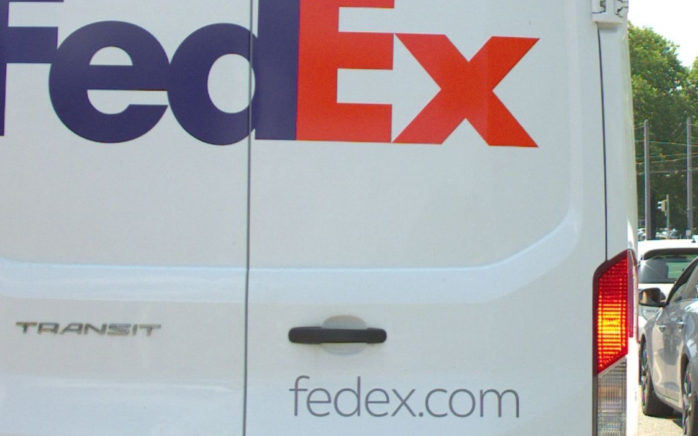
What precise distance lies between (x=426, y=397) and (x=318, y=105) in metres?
0.75

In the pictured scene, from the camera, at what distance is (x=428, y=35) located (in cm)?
522

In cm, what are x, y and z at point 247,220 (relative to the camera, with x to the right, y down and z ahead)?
(-25, 1, 523)

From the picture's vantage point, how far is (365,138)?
519 centimetres

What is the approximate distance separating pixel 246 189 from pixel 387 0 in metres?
0.58

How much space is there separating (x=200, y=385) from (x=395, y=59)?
3.03 feet

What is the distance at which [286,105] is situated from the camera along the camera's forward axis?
520 cm

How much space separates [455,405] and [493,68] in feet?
2.72

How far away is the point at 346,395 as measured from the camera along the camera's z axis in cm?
513

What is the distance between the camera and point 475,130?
5197 millimetres

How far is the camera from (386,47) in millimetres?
5264

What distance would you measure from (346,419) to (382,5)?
1.01 meters

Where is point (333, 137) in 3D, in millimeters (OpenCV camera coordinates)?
(-37, -194, 5188)

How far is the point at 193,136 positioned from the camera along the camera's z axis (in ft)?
17.1

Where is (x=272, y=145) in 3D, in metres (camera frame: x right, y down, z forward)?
(-0.19, -0.18, 5.21)

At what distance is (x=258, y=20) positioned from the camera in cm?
523

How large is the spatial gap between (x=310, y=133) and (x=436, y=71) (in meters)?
0.35

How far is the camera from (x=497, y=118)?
17.2 ft
